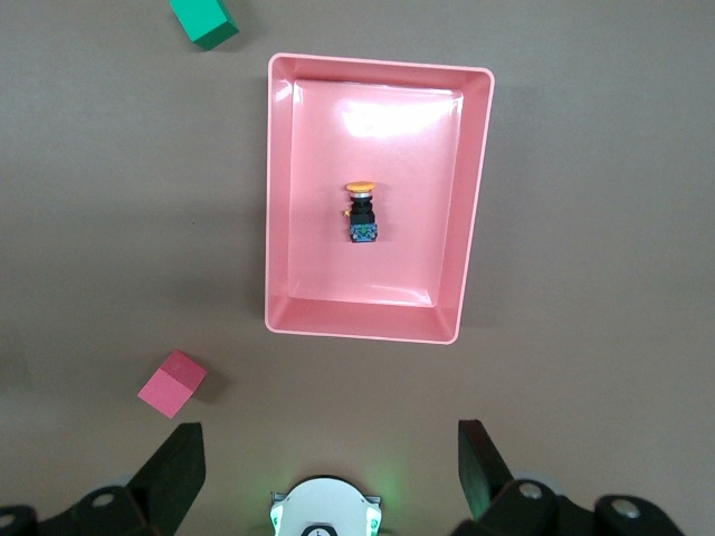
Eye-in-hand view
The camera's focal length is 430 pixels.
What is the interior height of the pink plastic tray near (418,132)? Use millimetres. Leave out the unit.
95
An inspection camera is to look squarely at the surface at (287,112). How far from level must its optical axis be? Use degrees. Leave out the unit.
6
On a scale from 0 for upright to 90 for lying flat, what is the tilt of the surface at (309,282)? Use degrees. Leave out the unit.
90
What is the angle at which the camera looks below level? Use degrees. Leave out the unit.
74
